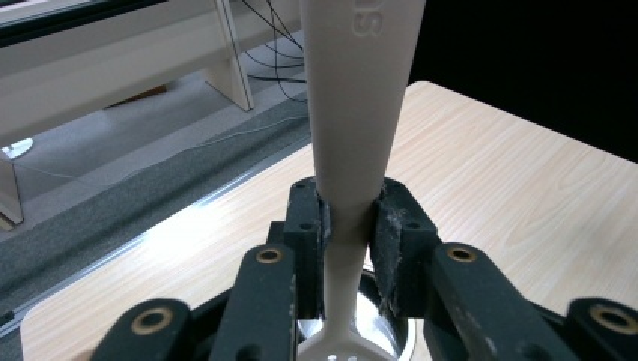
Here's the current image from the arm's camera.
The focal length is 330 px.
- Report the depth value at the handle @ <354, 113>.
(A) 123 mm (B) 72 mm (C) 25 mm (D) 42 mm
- (B) 72 mm
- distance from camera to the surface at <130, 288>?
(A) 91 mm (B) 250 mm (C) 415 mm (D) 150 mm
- (C) 415 mm
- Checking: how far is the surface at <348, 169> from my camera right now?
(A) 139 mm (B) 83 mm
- (B) 83 mm
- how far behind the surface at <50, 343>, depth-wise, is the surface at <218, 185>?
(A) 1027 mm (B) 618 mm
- (A) 1027 mm
